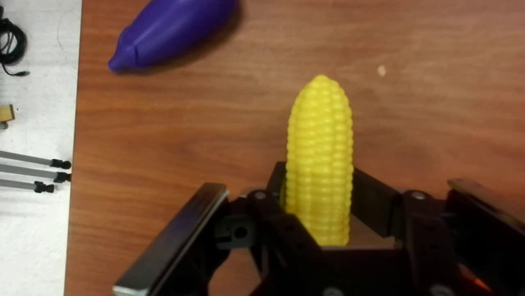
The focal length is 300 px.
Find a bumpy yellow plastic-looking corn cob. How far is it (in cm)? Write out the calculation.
Position in the image: (320, 167)
Edges: (287, 159), (351, 161)
Span in pixels = √((351 - 287)² + (161 - 159)²) = 64 px
Physical span ≈ 3.2 cm
Distance = focal length × physical span / span in pixels = 300 × 3.2 / 64 = 15.0 cm
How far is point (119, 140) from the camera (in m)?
0.20
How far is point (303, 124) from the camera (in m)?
0.15
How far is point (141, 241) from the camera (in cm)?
20.4
